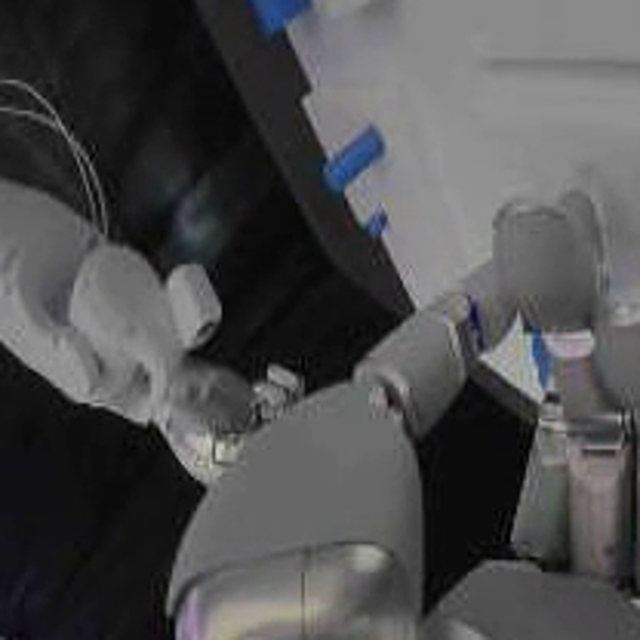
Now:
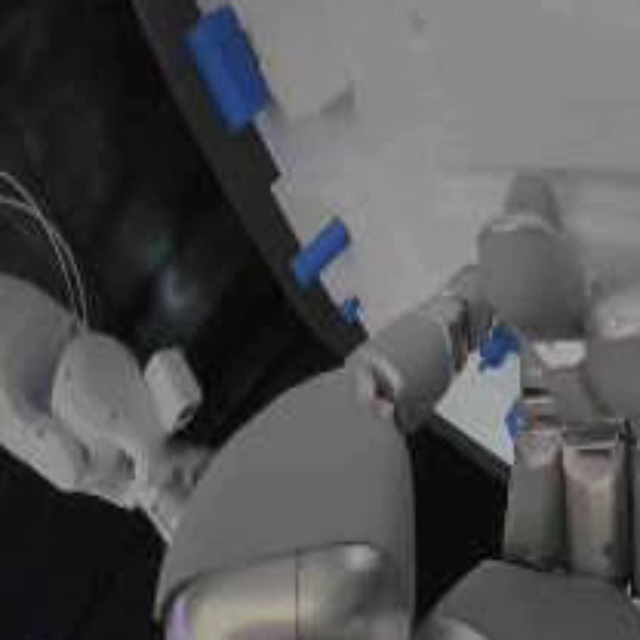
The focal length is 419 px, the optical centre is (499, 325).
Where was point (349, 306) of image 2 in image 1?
[375, 223]
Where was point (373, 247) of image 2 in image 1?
[406, 157]
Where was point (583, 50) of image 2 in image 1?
out of view
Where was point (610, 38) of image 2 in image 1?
out of view
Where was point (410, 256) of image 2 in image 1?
[445, 168]
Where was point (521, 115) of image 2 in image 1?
[577, 14]
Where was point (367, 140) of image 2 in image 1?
[409, 44]
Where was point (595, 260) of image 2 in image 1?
out of view
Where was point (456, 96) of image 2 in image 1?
out of view
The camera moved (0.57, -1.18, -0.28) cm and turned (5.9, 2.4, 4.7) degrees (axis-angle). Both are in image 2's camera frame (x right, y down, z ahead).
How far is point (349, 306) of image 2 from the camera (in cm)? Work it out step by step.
In image 1: (375, 223)
Lens distortion: too large to triangulate
Estimated depth ≈ 30.0 cm
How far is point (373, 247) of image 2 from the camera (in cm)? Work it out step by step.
In image 1: (406, 157)
Lens distortion: too large to triangulate
Estimated depth ≈ 23.1 cm
